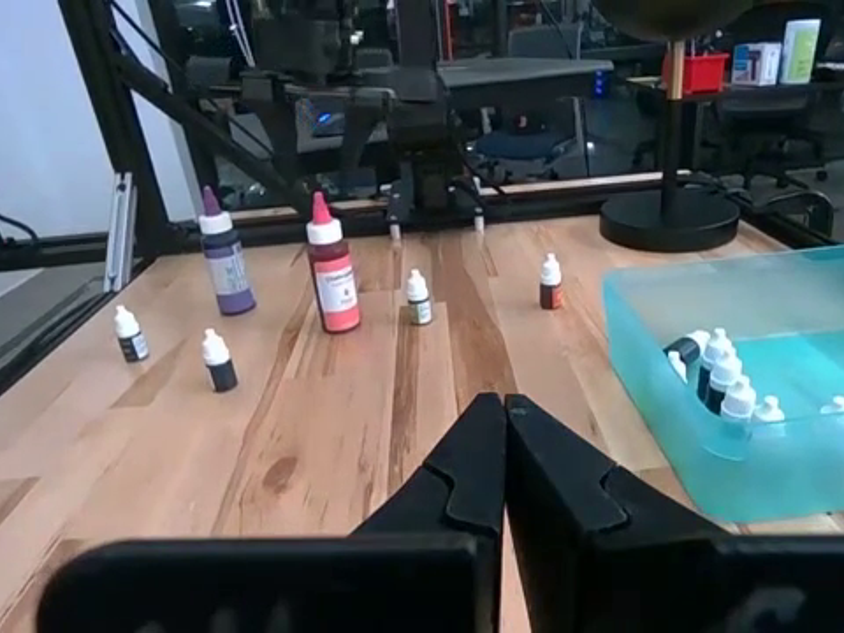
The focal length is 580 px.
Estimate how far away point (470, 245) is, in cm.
68.2
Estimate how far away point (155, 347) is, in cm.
51.2
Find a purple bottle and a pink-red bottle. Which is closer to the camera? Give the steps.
Purple bottle: pixel (218, 234), depth: about 52.6 cm
Pink-red bottle: pixel (327, 252), depth: about 47.5 cm
Compare the depths: 47.5 < 52.6
Closer to the camera: pink-red bottle
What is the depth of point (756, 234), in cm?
63.2
